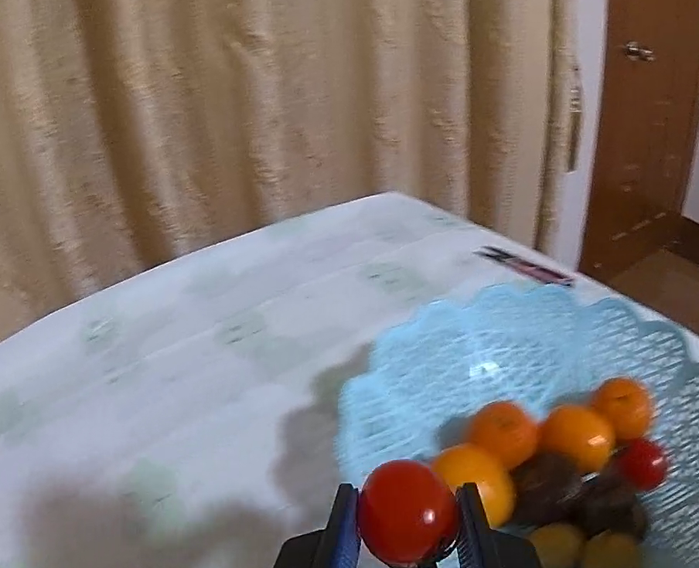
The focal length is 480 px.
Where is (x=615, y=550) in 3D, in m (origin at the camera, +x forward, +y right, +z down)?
(0.147, 0.107, 0.104)

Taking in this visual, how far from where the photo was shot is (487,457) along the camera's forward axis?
0.20 m

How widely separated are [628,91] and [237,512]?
5.444ft

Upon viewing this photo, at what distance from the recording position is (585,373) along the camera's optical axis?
265 millimetres

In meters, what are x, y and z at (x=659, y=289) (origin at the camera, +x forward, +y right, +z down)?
(1.737, 1.318, -0.031)

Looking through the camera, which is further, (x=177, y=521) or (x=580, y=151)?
(x=580, y=151)

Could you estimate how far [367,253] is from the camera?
0.46 meters

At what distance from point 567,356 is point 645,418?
0.228 feet

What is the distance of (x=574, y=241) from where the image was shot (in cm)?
147.1

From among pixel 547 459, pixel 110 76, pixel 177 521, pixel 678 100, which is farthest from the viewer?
pixel 678 100

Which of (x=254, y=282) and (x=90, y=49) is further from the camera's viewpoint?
(x=90, y=49)

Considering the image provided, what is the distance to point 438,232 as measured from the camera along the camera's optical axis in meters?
0.49

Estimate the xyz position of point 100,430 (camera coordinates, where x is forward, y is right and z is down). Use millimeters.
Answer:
(289, -177, 92)

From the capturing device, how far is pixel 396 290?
39.9cm

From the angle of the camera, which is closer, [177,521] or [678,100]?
[177,521]

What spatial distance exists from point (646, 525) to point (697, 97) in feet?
7.48

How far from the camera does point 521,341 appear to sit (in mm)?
281

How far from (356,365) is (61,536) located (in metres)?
0.23

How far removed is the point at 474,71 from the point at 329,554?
91.7cm

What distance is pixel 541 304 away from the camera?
28.1cm

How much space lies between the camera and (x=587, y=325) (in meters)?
0.27

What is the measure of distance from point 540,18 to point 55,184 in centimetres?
85.2

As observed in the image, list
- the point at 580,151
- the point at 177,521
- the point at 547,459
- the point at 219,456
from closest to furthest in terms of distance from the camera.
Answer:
the point at 547,459, the point at 177,521, the point at 219,456, the point at 580,151
